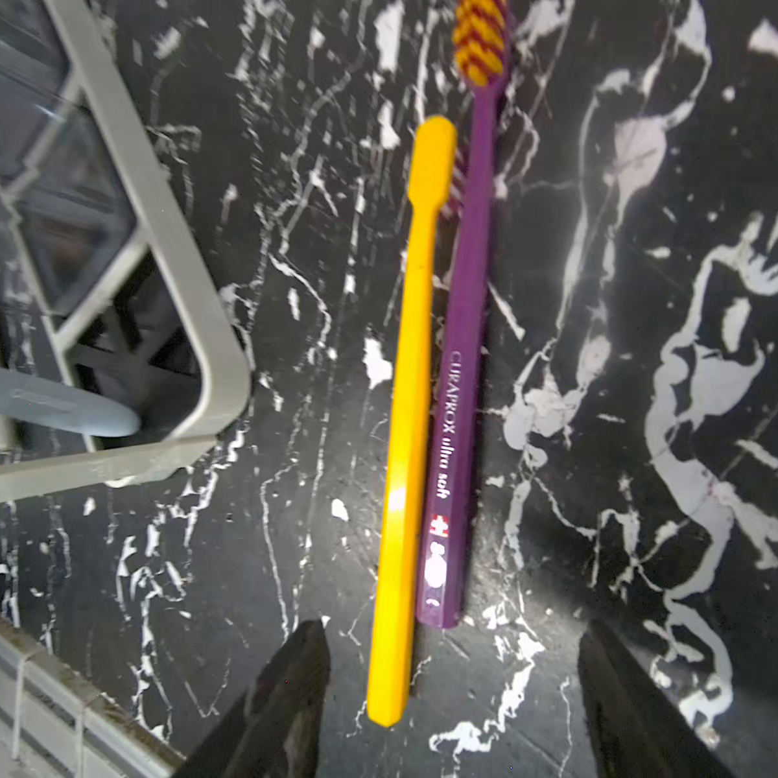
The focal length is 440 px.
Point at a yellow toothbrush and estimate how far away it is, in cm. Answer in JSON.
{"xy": [434, 136], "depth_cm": 12.7}
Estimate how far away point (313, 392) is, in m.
0.164
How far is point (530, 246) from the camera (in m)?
0.131
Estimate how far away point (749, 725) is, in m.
0.113
